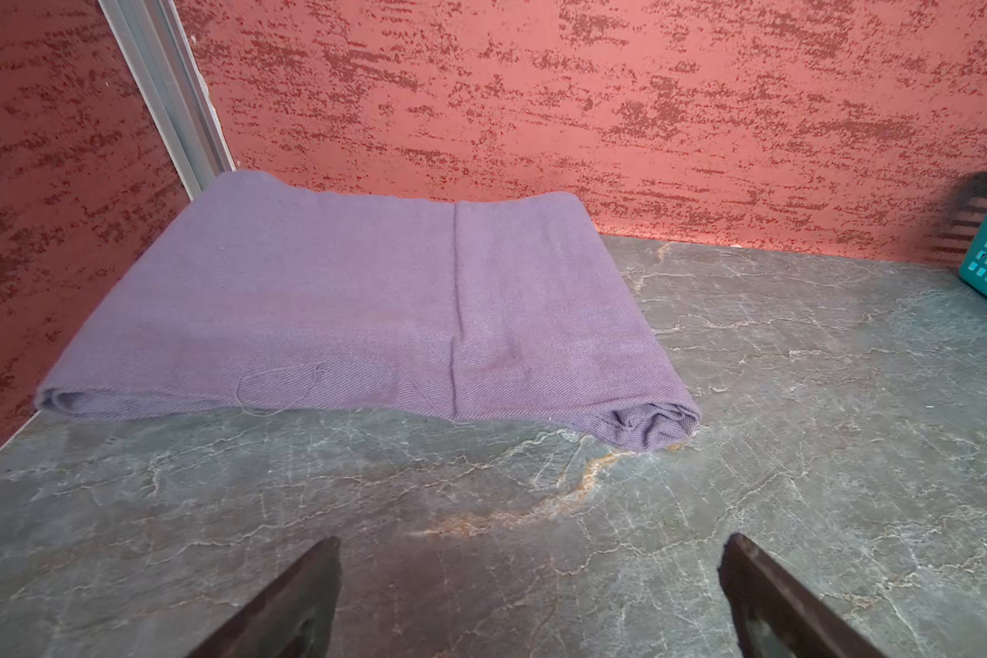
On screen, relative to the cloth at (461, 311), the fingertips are lower.
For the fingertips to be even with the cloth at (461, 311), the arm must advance 192 millimeters.
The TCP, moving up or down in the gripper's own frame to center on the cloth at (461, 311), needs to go 20 millimeters down.
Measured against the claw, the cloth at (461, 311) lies left.
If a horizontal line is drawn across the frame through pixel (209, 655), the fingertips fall above it.
